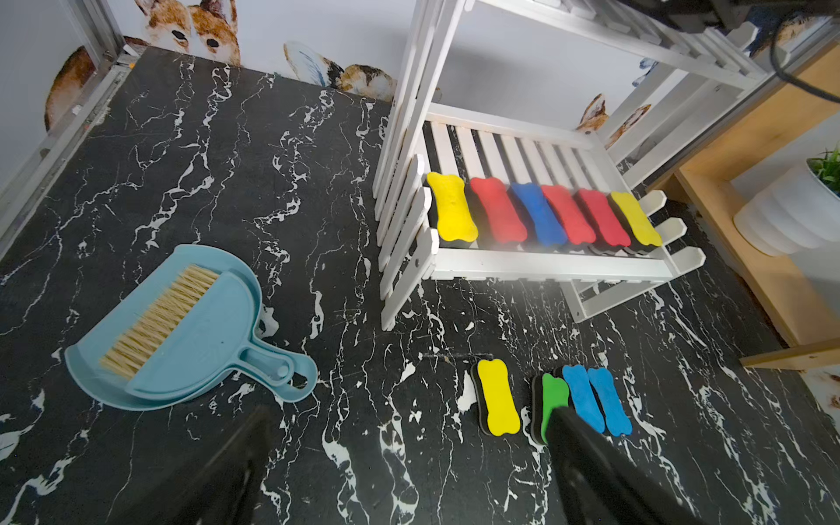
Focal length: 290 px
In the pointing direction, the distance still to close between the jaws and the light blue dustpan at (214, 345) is 6 in.
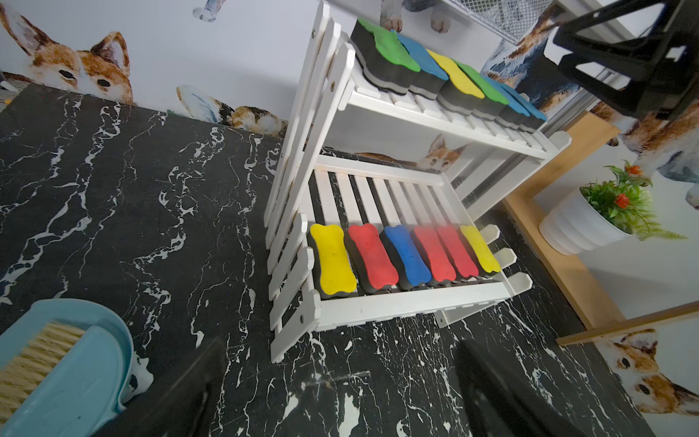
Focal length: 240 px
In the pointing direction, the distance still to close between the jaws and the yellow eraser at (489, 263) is 8 in.
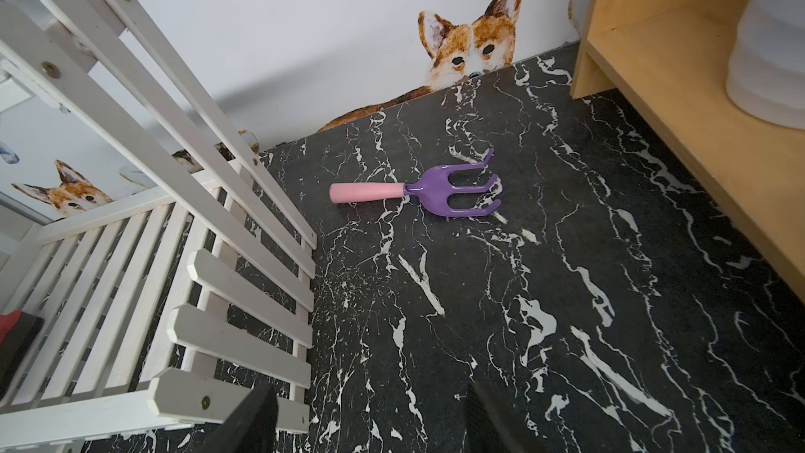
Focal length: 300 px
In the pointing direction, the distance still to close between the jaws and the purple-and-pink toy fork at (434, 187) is 11 in.
